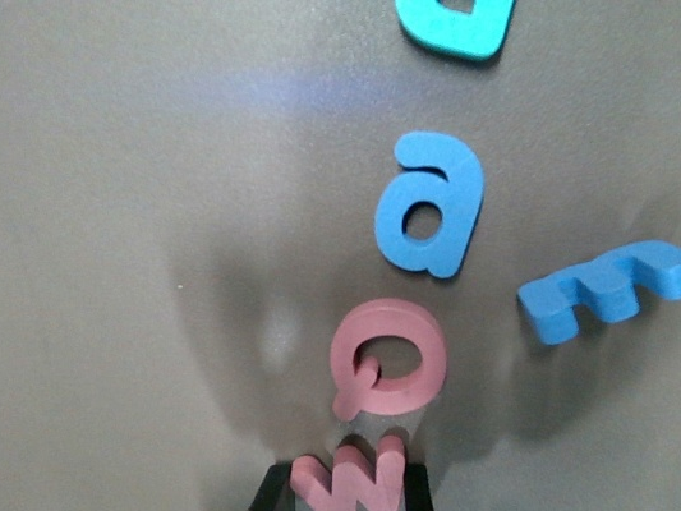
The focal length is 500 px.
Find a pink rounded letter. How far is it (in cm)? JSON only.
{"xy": [367, 392], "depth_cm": 13.7}
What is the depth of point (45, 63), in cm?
11.9
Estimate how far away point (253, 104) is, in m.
0.12
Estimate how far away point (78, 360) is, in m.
0.15
